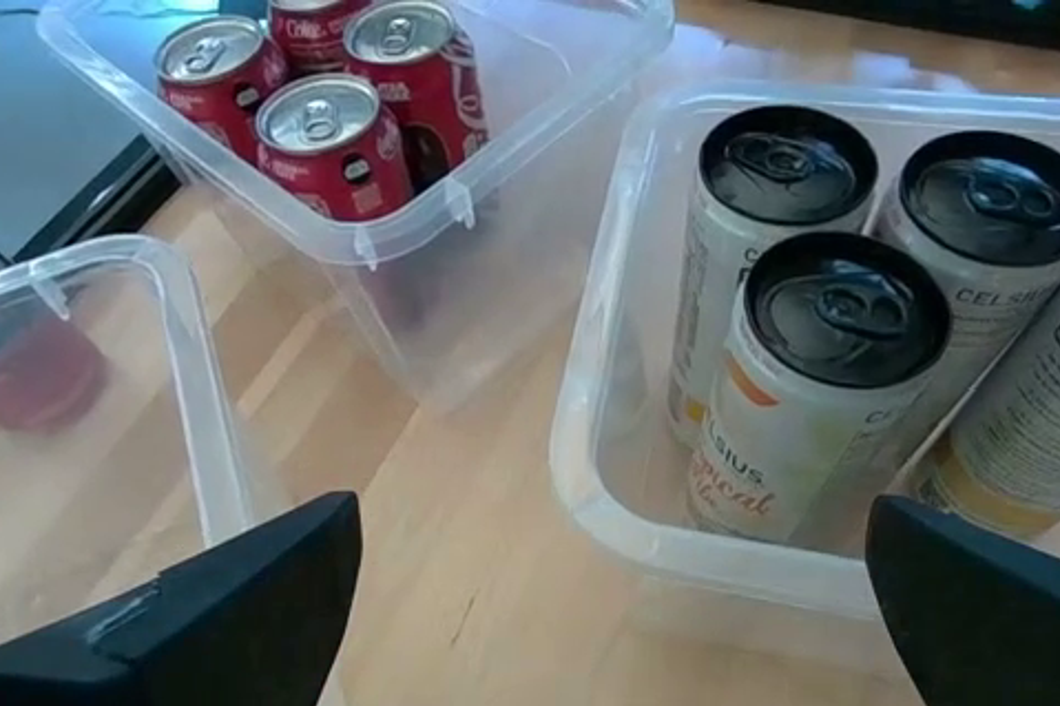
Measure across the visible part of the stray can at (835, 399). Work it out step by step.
Actual span ≈ 4.8 cm
Endpoints: (725, 363), (897, 420)
Span in the image = √((897 - 725)² + (420 - 363)²) = 181 px
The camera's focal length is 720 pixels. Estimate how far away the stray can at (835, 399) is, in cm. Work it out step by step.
Depth = focal length × actual span / span in the image = 720 × 4.8 / 181 = 19.1 cm
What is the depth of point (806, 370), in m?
0.186
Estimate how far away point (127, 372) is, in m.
0.410
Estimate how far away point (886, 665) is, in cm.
29.8
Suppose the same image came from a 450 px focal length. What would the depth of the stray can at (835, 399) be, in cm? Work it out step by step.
Depth = focal length × actual span / span in the image = 450 × 4.8 / 181 = 11.9 cm
